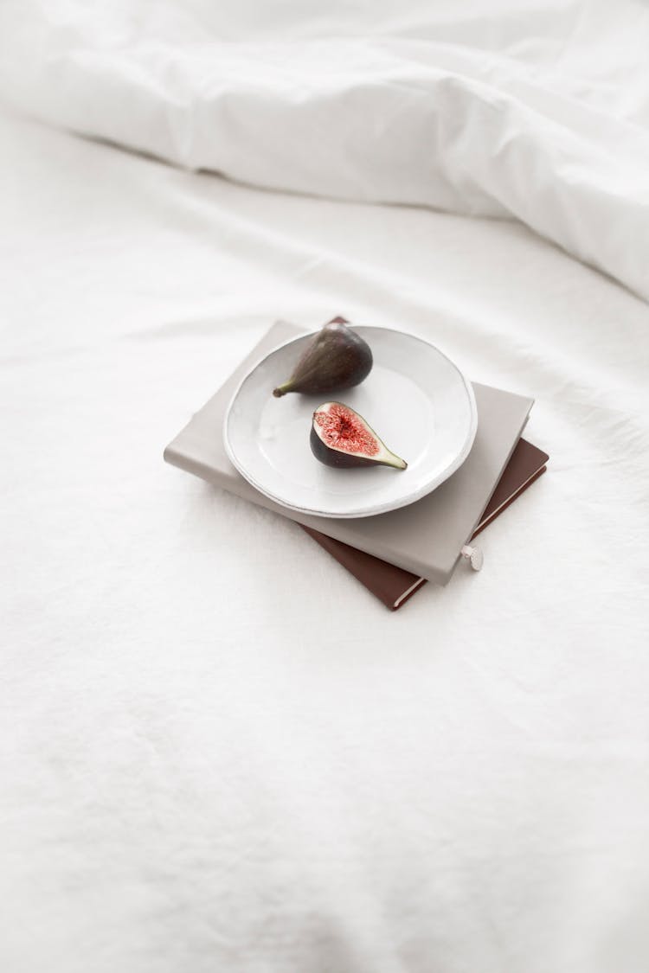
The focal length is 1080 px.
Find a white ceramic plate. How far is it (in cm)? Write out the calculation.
Position in the image: (383, 400)
Edges: (226, 449), (475, 407)
Size in pixels = sqrt((475 - 226)^2 + (449 - 407)^2) = 253 px
True size ≈ 17.3 cm
Depth = focal length * true size / size in pixels = 1080 * 17.3 / 253 = 73.8 cm
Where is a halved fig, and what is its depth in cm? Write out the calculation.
Position in the image: (347, 438)
Edges: (312, 420), (404, 469)
Size in pixels = sqrt((404 - 312)^2 + (469 - 420)^2) = 104 px
True size ≈ 6.8 cm
Depth = focal length * true size / size in pixels = 1080 * 6.8 / 104 = 70.6 cm
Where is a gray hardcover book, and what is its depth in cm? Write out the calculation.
Position in the image: (398, 528)
Edges: (173, 441), (489, 499)
Size in pixels = sqrt((489 - 173)^2 + (499 - 441)^2) = 321 px
True size ≈ 21.1 cm
Depth = focal length * true size / size in pixels = 1080 * 21.1 / 321 = 71.0 cm
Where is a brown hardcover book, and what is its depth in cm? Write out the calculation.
Position in the image: (408, 581)
Edges: (357, 577), (548, 458)
Size in pixels = sqrt((548 - 357)^2 + (577 - 458)^2) = 225 px
True size ≈ 14.6 cm
Depth = focal length * true size / size in pixels = 1080 * 14.6 / 225 = 70.1 cm
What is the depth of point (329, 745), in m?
0.63
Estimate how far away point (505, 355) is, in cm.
82.1
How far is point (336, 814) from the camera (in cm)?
61.1
